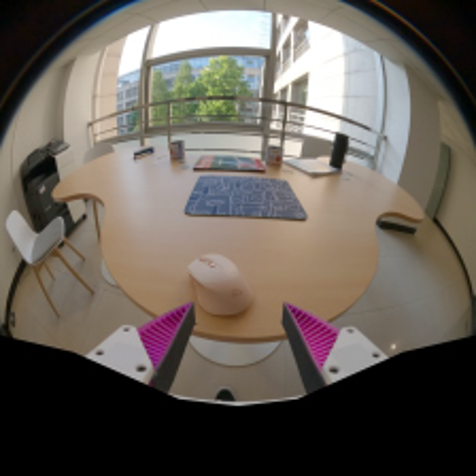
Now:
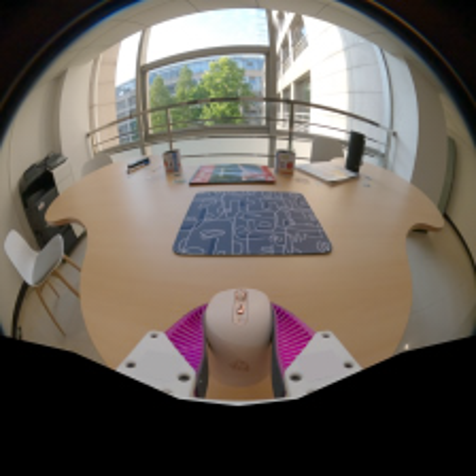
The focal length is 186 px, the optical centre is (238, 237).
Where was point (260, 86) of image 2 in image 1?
[258, 84]
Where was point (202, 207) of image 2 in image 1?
[206, 185]
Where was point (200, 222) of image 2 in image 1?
[205, 194]
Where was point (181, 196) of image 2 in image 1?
[186, 178]
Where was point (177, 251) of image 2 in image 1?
[188, 212]
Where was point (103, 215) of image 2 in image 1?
[117, 190]
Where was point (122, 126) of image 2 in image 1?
[123, 117]
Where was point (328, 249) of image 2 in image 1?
[303, 217]
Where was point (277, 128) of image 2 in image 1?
[271, 127]
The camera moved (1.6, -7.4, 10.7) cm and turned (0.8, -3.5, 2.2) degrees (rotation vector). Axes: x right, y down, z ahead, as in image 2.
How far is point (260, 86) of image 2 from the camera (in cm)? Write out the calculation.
In image 1: (258, 84)
Lens distortion: too large to triangulate
Estimated depth ≈ 144.1 cm
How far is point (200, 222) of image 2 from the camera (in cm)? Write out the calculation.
In image 1: (205, 194)
Lens distortion: small
Without the rotation = (205, 194) rotated by (-0.8, 3.5, -2.2) degrees = (215, 198)
Parallax in y = 198 - 222 = -24 px
Pixels from centre = 198 - 237 = -39 px
Depth = (focal length * move down - pixels from centre * move ahead) / parallax = (186 * (-7.4) - (-39) * 10.7) / (-24) = (-1376.4 - (-417.3)) / (-24) = -959.1 / (-24) = 40.0 cm
